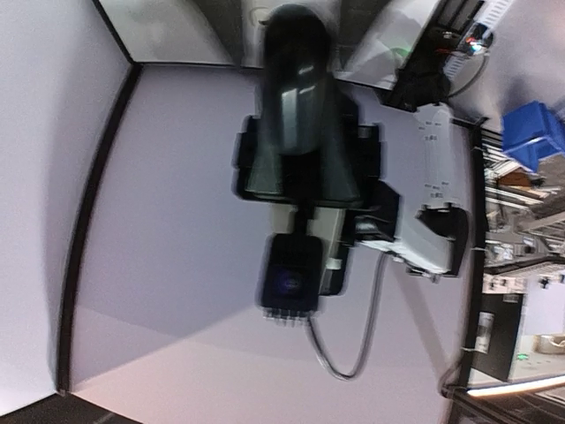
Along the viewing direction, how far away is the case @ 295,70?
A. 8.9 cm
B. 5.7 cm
A

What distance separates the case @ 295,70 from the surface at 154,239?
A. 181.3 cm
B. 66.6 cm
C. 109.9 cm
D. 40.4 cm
B

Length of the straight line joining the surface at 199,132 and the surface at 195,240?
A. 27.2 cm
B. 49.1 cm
A

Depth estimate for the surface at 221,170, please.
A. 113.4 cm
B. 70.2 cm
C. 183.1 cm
B

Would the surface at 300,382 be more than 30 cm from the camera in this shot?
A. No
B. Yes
B

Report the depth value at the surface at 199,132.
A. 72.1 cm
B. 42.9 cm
A

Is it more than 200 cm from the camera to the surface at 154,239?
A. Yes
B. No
B

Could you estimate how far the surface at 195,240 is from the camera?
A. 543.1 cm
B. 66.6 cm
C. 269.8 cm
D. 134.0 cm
B

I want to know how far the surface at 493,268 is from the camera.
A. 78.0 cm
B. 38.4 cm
A

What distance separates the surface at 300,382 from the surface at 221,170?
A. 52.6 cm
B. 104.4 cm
A

